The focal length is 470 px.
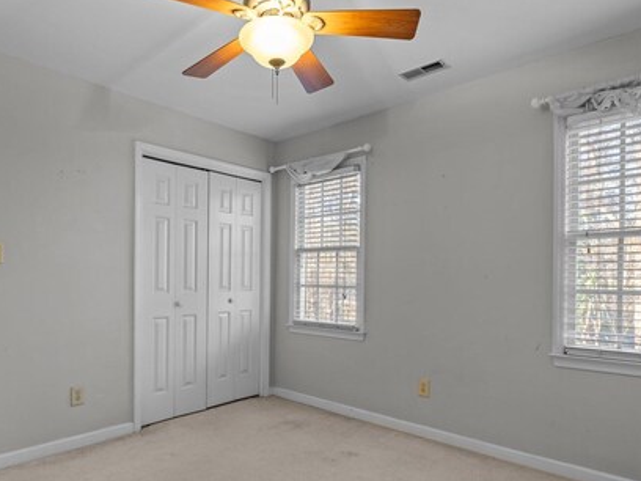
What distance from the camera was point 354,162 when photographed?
13.0 ft

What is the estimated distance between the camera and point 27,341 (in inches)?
110

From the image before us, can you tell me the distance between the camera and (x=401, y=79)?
329 cm

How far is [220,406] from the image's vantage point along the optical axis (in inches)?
157

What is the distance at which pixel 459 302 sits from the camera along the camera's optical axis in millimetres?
3256

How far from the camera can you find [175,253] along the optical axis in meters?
3.76

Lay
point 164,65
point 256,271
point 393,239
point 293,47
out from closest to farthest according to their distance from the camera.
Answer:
1. point 293,47
2. point 164,65
3. point 393,239
4. point 256,271

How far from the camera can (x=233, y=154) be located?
4.23m

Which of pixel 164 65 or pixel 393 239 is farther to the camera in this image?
pixel 393 239

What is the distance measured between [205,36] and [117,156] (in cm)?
118

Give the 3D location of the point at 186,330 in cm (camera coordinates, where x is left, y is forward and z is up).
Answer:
(113, 380, -76)

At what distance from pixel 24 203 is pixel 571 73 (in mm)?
3390

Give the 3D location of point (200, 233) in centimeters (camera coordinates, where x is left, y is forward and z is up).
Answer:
(103, 396, 5)

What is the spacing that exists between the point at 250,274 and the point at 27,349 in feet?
6.61

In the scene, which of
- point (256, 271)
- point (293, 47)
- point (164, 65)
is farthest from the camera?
point (256, 271)

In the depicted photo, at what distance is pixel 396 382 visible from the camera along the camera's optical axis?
3532 millimetres

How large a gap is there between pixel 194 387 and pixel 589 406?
286 centimetres

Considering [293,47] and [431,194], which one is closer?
[293,47]

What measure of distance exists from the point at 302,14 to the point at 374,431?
9.20 feet

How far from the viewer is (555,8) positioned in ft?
8.30

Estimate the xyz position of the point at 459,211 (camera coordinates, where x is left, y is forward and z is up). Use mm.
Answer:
(-950, 3321, 190)

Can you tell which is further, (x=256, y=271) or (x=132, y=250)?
(x=256, y=271)

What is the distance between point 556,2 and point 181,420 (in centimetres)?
362
